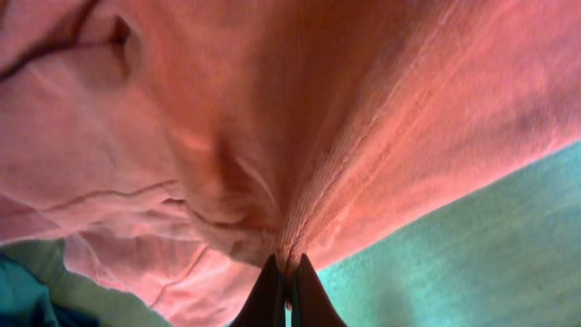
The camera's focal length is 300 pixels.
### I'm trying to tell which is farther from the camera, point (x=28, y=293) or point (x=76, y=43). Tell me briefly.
Point (x=28, y=293) is the more distant one.

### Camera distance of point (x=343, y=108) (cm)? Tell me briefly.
Point (x=343, y=108) sits about 11.1 centimetres away.

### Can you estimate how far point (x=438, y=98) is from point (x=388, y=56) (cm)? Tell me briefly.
It comes to 3.2 centimetres.

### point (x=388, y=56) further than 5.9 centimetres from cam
Yes

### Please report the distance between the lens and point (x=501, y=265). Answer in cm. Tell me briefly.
About 18.2 centimetres from the camera.

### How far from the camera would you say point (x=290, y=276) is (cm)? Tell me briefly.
The depth is 7.9 centimetres.

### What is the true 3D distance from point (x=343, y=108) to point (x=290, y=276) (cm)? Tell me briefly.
They're about 6.3 centimetres apart.

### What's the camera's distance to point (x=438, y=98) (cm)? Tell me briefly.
Roughly 12.0 centimetres.

